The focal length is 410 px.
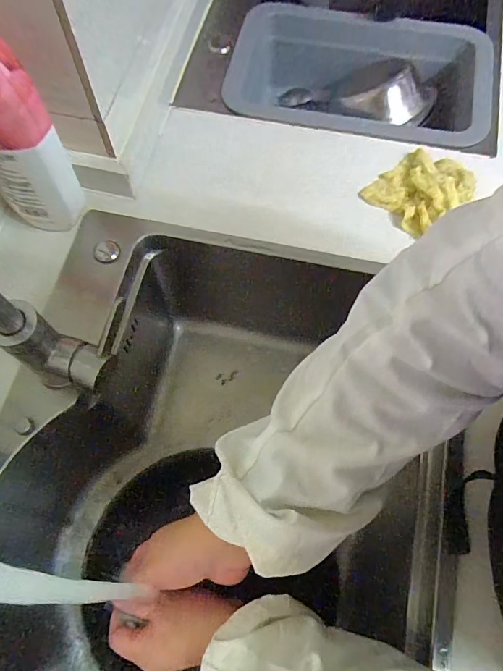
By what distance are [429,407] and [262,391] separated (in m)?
0.421

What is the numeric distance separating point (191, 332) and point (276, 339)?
0.453ft

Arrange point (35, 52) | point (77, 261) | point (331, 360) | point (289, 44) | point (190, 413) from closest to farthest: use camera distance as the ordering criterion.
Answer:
point (331, 360) < point (35, 52) < point (77, 261) < point (190, 413) < point (289, 44)

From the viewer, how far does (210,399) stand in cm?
64.8

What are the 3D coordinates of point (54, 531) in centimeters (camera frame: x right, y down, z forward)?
(-27.6, 27.7, 52.8)

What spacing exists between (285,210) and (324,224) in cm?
5.2

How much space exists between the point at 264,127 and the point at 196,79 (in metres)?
0.122

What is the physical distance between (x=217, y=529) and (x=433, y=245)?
22.3 centimetres

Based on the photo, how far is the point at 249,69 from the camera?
2.522 feet

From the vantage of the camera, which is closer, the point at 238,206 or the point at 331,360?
the point at 331,360

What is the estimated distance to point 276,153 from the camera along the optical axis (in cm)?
59.4

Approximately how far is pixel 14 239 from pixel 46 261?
0.137 feet

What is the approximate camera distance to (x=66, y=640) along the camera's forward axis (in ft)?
1.550

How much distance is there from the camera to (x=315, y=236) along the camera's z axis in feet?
1.753

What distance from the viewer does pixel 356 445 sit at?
0.824 feet

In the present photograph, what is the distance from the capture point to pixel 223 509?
10.54 inches

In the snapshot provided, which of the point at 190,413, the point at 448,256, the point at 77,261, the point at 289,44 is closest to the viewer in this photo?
the point at 448,256

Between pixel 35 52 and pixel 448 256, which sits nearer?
pixel 448 256

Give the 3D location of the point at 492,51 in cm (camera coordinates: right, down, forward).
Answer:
(34.5, -39.9, 67.6)

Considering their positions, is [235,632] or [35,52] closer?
[235,632]

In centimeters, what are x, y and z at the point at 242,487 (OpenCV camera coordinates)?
(-0.6, 10.6, 26.9)

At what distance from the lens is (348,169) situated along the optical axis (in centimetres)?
58.4

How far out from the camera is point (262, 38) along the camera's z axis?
737mm
